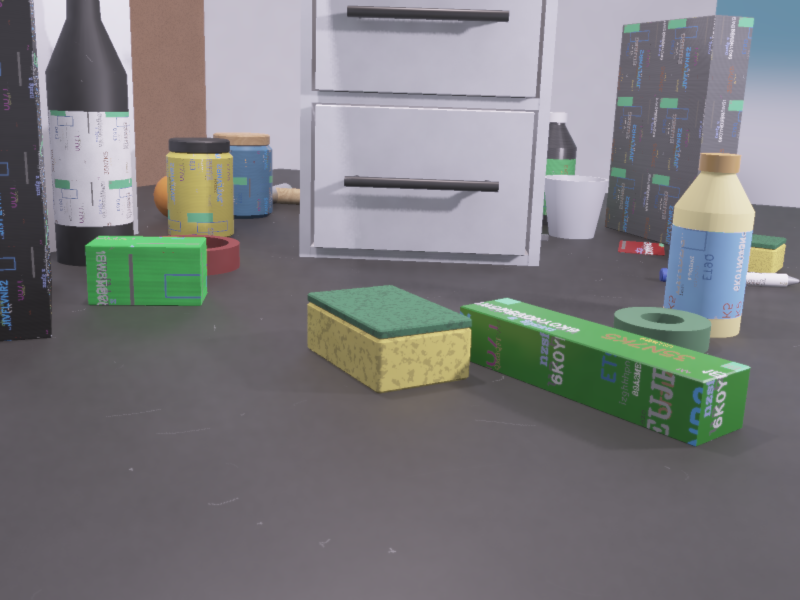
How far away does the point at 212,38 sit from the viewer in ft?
11.39

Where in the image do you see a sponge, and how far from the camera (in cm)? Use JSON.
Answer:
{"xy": [389, 337], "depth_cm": 51.1}

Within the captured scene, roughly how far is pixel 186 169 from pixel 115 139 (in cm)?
14.0

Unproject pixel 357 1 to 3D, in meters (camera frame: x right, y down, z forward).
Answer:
(-0.043, -0.299, 0.857)

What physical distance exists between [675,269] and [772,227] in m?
0.69

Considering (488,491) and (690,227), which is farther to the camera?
(690,227)

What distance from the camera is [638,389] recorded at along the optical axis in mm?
478

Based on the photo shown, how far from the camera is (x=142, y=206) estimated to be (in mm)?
1271

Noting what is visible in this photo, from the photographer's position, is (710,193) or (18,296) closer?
(18,296)

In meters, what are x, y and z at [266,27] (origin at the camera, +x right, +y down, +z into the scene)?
(-0.563, -1.150, 3.605)

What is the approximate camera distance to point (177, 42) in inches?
78.82

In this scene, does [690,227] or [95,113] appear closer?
[690,227]

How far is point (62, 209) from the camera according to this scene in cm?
83.8

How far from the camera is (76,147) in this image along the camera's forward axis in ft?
2.69

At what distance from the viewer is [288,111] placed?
3751mm

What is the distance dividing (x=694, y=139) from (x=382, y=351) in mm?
673

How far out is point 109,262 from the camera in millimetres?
693

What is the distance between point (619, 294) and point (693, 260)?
0.484 feet
